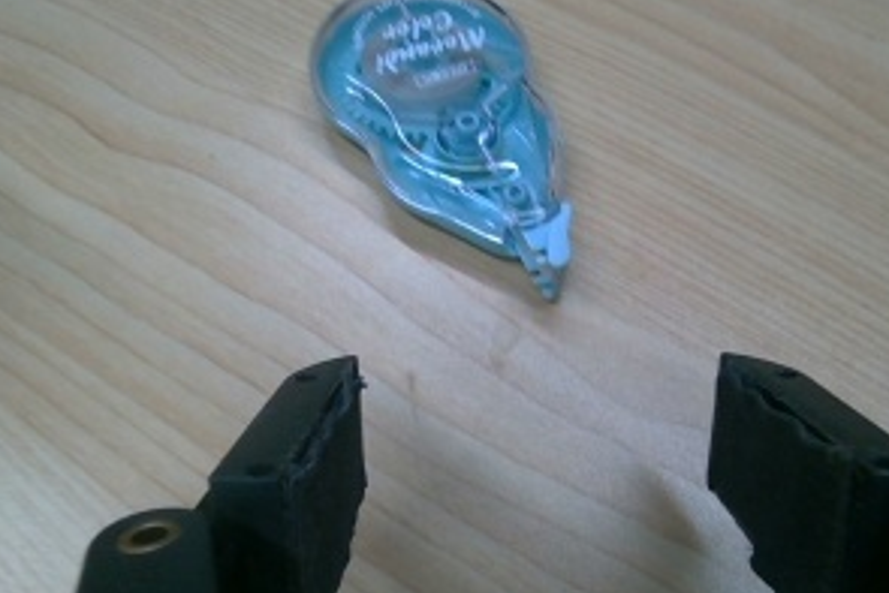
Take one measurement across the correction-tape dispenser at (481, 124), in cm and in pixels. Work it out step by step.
True size ≈ 3.9 cm
Edges: (393, 194), (530, 86)
Size in the image = √((530 − 393)² + (194 − 86)²) = 174 px
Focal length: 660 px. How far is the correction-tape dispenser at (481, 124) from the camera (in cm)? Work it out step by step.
Depth = focal length × true size / size in the image = 660 × 3.9 / 174 = 14.8 cm
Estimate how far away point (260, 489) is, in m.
0.065
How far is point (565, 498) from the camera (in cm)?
11.6
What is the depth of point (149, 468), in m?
0.117
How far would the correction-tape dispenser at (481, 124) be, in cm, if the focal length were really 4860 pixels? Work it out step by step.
Depth = focal length × true size / size in the image = 4860 × 3.9 / 174 = 108.9 cm
